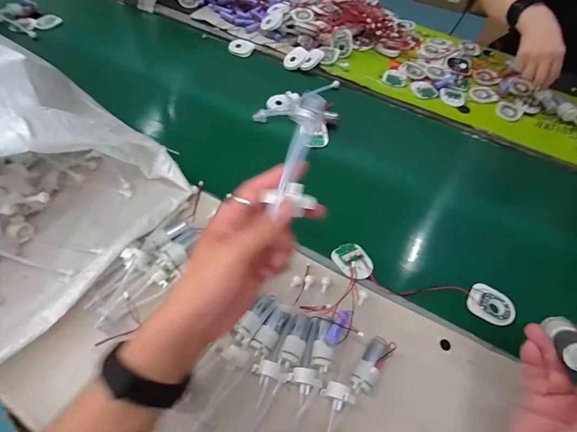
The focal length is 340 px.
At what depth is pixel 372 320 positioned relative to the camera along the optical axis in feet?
1.416

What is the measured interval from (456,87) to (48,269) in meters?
0.831

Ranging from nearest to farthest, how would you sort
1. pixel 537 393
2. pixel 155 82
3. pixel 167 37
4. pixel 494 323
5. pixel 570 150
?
1. pixel 537 393
2. pixel 494 323
3. pixel 570 150
4. pixel 167 37
5. pixel 155 82

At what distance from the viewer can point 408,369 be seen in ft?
1.330

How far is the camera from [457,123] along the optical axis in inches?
27.21

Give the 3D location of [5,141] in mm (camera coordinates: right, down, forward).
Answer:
(-276, -73, 328)

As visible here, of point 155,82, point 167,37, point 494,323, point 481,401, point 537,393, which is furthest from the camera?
point 155,82

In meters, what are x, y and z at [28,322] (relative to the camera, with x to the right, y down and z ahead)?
(-0.305, 0.126, 0.396)

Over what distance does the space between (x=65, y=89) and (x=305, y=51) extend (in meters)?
0.500

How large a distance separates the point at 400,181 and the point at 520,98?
1.093 ft

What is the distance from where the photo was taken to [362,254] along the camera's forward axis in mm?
495

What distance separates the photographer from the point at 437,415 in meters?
0.376

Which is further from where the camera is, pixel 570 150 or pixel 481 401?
pixel 570 150

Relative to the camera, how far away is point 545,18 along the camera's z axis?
0.663m

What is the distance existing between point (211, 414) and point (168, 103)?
4.616 ft

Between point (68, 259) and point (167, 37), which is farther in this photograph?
point (167, 37)

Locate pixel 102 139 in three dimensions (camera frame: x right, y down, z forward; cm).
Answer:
(-23.4, -9.6, 42.3)

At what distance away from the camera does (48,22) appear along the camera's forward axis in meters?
0.879

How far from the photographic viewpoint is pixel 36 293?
440 millimetres

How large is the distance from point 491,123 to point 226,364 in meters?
0.672

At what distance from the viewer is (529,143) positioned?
65.5 cm

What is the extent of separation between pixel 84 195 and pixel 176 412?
0.357 meters
